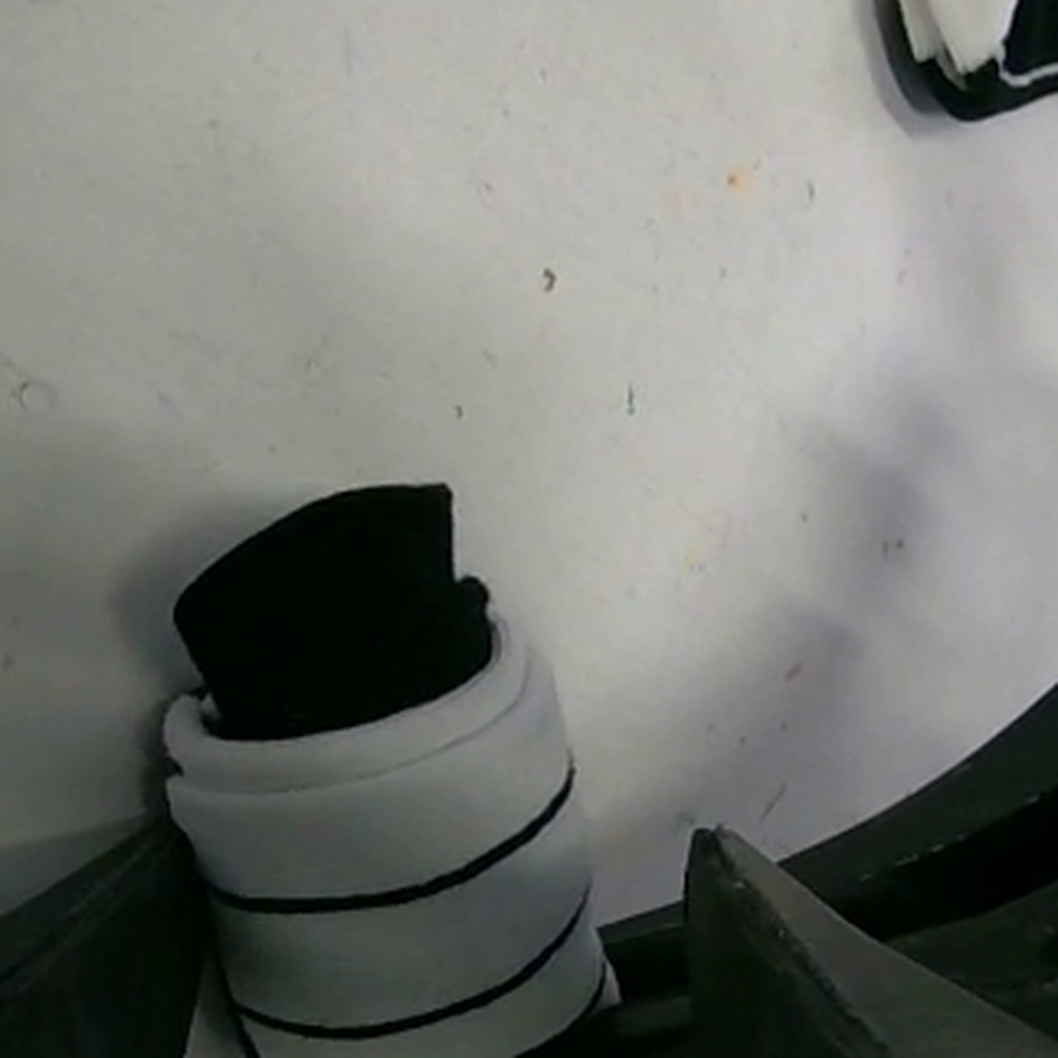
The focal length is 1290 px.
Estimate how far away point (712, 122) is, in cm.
18.7
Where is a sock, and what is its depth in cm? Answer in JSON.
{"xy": [391, 859], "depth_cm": 13.7}
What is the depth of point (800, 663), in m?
0.25
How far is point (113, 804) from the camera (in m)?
0.14
